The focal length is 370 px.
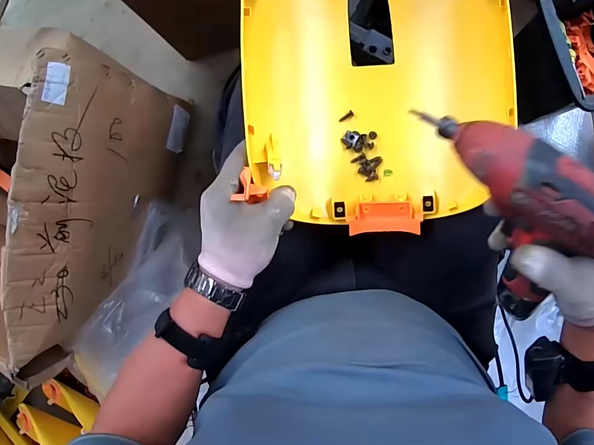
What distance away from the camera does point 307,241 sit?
42.2 centimetres

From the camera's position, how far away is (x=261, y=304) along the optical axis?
403 mm

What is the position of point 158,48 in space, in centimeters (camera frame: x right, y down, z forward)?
(-38.1, -45.4, 85.1)

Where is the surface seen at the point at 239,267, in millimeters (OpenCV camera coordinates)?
(-52, 40, 326)

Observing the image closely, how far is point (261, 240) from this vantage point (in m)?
0.325

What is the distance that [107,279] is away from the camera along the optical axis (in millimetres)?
606

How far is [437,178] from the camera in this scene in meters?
0.367

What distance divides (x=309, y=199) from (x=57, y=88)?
386mm

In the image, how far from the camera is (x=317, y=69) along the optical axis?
0.382 meters

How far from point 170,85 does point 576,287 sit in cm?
93.5

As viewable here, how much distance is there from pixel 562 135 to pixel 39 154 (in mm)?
1087

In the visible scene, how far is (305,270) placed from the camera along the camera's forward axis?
1.354ft

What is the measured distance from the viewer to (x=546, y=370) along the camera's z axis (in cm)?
26.3

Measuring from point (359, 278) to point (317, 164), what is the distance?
0.435 ft

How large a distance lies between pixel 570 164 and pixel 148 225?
2.284 feet

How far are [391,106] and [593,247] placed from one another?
0.265 metres

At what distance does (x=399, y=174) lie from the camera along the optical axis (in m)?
0.382

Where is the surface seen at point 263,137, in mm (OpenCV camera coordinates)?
(-35, -85, 364)
